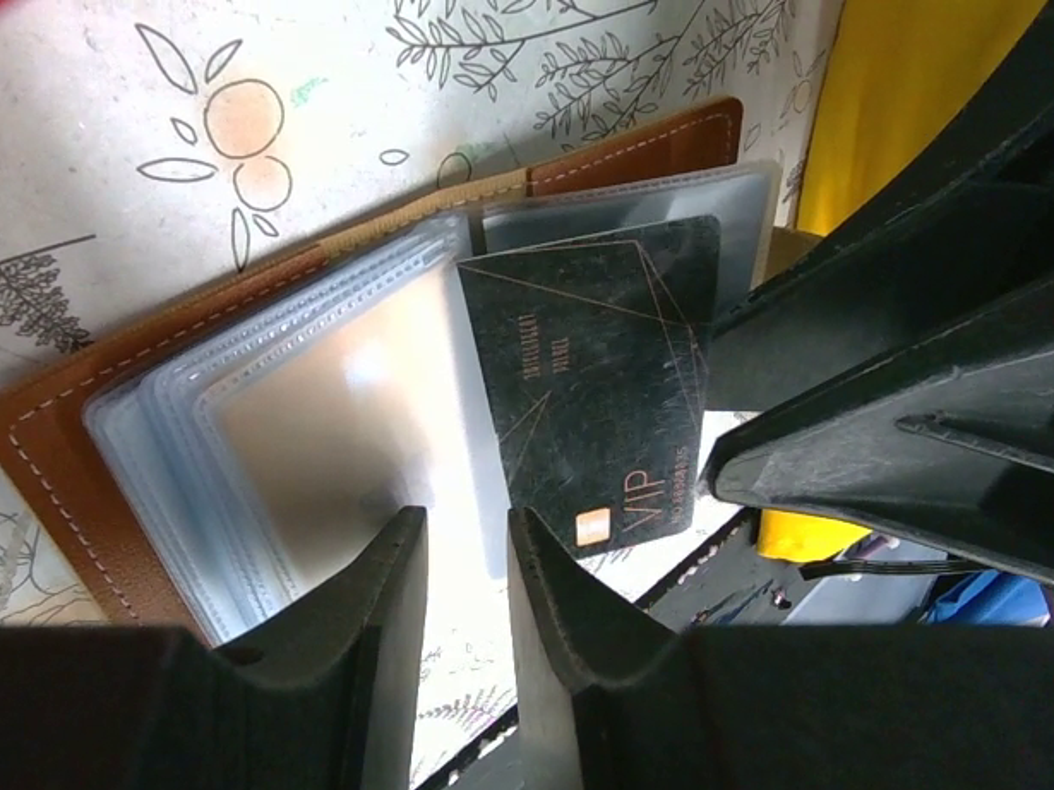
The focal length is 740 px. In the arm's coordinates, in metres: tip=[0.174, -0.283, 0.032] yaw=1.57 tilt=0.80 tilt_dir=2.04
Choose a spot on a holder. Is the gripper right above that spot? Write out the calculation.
Holder: at (50, 439)
Spot straight below the gripper: (441, 493)
Offset right in the image ≈ -0.064 m
Offset up in the image ≈ 0.038 m
Image right, in the arm's axes = (cos(yaw), sin(yaw)) = (cos(1.57), sin(1.57)) = (0.001, 1.000)
Image up, in the arm's axes = (-sin(yaw), cos(yaw)) = (-1.000, 0.001)
Move = offset right × image right + offset up × image up = -0.064 × (0.001, 1.000) + 0.038 × (-1.000, 0.001) = (-0.038, -0.064) m
Goal = tip + move = (0.174, -0.283) + (-0.038, -0.064) = (0.136, -0.347) m
Length of the move = √((-0.038)² + (-0.064)²) = 0.074 m
Lined up (within 0.02 m)? 0.074 ≥ 0.02, so no
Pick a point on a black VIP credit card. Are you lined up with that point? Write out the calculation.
Black VIP credit card: at (590, 377)
Spot straight below the gripper: (441, 493)
Offset right in the image ≈ 0.030 m
Offset up in the image ≈ 0.022 m
Image right, in the arm's axes = (cos(yaw), sin(yaw)) = (cos(1.57), sin(1.57)) = (0.001, 1.000)
Image up, in the arm's axes = (-sin(yaw), cos(yaw)) = (-1.000, 0.001)
Move = offset right × image right + offset up × image up = 0.030 × (0.001, 1.000) + 0.022 × (-1.000, 0.001) = (-0.022, 0.030) m
Goal = tip + move = (0.174, -0.283) + (-0.022, 0.030) = (0.152, -0.253) m
Length of the move = √((-0.022)² + 0.030²) = 0.037 m
Lined up (within 0.02 m)? 0.037 ≥ 0.02, so no
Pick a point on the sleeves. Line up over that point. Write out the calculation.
Sleeves: at (467, 525)
Spot straight below the gripper: (441, 493)
Offset right in the image ≈ 0.009 m
Offset up in the image ≈ -0.014 m
Image right, in the arm's axes = (cos(yaw), sin(yaw)) = (cos(1.57), sin(1.57)) = (0.001, 1.000)
Image up, in the arm's axes = (-sin(yaw), cos(yaw)) = (-1.000, 0.001)
Move = offset right × image right + offset up × image up = 0.009 × (0.001, 1.000) + (-0.014) × (-1.000, 0.001) = (0.014, 0.009) m
Goal = tip + move = (0.174, -0.283) + (0.014, 0.009) = (0.188, -0.274) m
Length of the move = √(0.014² + 0.009²) = 0.017 m
Lined up already (within 0.02 m)? 0.017 < 0.02, so yes
